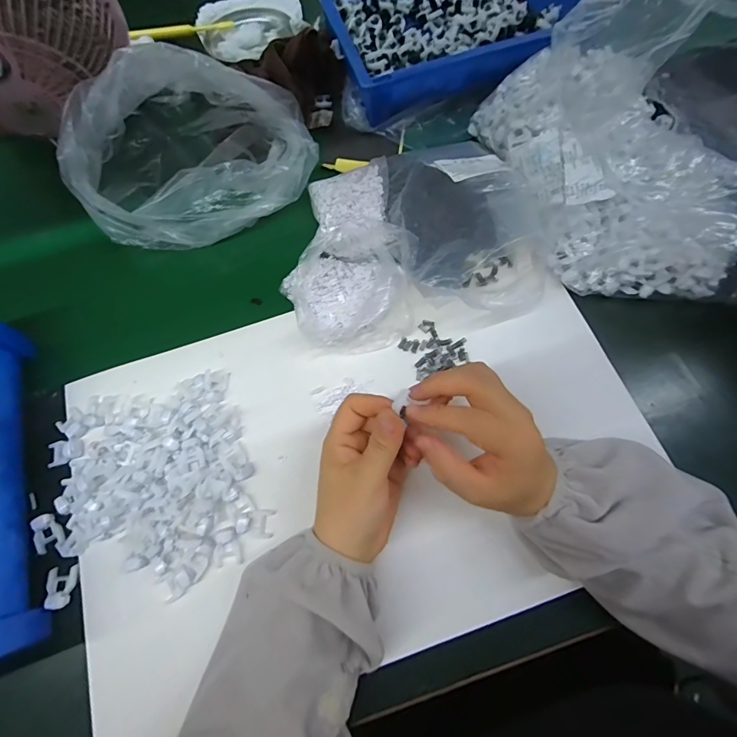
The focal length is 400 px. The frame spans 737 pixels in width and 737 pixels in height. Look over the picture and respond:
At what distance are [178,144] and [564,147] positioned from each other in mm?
452

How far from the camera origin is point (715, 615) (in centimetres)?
28.4

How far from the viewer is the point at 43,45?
33.7cm

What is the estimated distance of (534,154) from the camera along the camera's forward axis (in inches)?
15.05

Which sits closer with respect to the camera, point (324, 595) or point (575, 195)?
point (324, 595)

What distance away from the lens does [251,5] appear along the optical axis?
542mm

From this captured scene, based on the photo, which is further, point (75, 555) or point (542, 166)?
point (542, 166)

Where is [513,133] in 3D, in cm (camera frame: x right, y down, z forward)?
(14.5, -24.1, 40.0)

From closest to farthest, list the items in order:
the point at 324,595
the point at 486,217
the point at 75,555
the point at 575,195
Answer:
the point at 324,595 → the point at 75,555 → the point at 575,195 → the point at 486,217

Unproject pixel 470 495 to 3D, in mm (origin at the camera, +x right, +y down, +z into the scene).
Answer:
(65, 82, 276)

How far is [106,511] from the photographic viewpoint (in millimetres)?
332

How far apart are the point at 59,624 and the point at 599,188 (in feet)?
1.937

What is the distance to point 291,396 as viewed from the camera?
0.380m

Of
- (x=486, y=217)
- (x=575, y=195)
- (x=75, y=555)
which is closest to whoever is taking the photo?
(x=75, y=555)

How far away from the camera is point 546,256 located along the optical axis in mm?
402

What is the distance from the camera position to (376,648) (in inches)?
10.87

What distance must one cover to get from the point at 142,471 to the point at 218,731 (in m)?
0.184

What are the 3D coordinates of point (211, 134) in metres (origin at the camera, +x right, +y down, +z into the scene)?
(-0.195, -0.290, 0.459)

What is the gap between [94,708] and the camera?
0.311 meters

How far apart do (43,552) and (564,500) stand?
0.420 meters

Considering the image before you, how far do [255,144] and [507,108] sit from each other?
286 mm

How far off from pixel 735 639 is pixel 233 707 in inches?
12.69

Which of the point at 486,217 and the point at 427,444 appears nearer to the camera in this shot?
the point at 427,444
